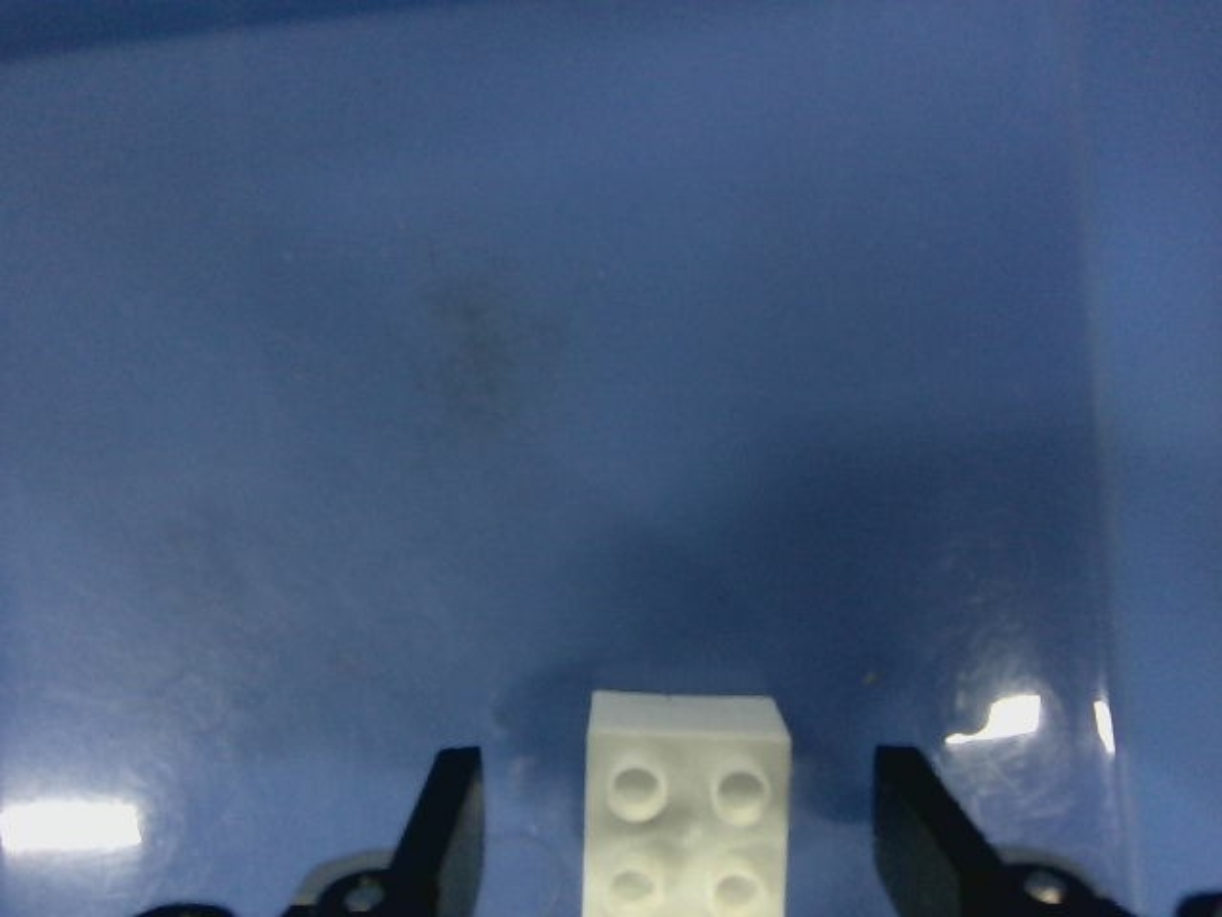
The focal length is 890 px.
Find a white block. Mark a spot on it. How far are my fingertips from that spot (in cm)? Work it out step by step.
Where the fingertips would meet: pixel (684, 779), depth ≈ 16.0 cm
White block: pixel (684, 772), depth ≈ 14.0 cm
Ahead = object depth - fingertip depth = 14.0 - 16.0 = -2.0 cm
Right of the fingertips ≈ -0.2 cm
Down from the fingertips ≈ -0.8 cm
Total distance = √(ahead² + right² + down²) = √((-2.0)² + (-0.2)² + (-0.8)²) = 2.2 cm
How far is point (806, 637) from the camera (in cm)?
15.9
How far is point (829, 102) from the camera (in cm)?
15.4
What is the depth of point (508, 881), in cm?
16.3
